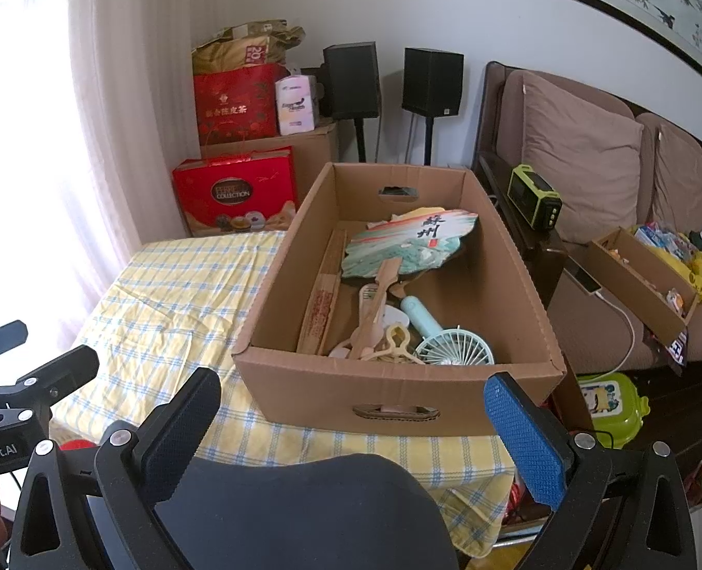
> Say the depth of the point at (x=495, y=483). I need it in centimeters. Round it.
24 cm.
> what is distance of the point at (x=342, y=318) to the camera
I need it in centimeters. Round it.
38 cm.
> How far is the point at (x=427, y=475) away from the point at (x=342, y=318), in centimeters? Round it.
21 cm.
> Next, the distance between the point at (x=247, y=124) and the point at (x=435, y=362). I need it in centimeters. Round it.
76 cm.
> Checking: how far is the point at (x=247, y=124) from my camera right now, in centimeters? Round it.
74 cm.
